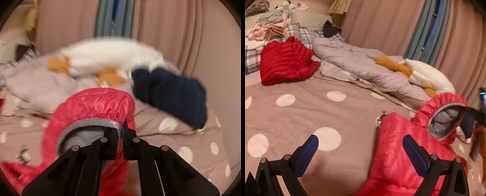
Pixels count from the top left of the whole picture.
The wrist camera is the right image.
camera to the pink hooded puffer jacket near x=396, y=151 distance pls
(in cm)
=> 15.8 centimeters
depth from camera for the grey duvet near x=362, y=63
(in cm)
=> 60.4 centimeters
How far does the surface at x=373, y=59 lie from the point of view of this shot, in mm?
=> 802 millimeters
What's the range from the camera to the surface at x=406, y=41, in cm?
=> 99.7 centimeters
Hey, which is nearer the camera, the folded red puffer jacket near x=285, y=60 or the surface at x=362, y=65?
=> The folded red puffer jacket near x=285, y=60
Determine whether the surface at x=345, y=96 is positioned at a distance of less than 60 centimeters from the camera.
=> Yep
